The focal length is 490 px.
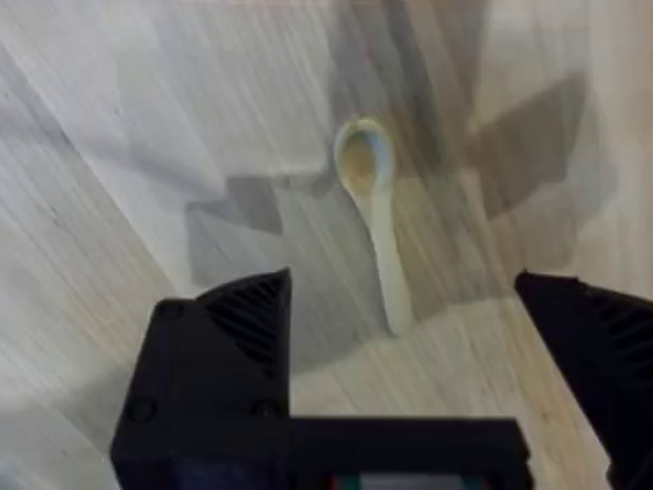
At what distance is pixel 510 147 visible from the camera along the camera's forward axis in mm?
218

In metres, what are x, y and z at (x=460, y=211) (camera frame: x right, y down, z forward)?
(0.060, -0.015, 0.229)

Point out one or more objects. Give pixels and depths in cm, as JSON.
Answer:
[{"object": "spoon", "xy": [376, 211], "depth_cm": 21.8}]

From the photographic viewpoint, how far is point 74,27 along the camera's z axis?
0.17 meters

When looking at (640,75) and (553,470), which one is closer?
(640,75)

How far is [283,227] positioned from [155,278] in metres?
0.06

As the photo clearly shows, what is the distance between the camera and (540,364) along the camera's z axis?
28.3cm

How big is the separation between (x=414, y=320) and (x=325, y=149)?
0.337ft

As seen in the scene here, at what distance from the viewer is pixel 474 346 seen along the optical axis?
26.9 centimetres

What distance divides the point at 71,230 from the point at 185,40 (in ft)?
0.30

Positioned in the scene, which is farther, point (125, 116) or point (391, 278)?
point (391, 278)

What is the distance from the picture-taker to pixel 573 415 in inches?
12.15

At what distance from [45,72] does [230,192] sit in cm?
8.0

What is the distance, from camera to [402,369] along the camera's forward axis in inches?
10.62

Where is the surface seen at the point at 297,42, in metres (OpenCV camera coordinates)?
(-0.011, -0.075, 0.184)

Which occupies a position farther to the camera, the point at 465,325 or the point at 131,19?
the point at 465,325

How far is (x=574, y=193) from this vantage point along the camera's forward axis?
234 mm

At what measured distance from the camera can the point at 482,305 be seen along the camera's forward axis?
257 millimetres
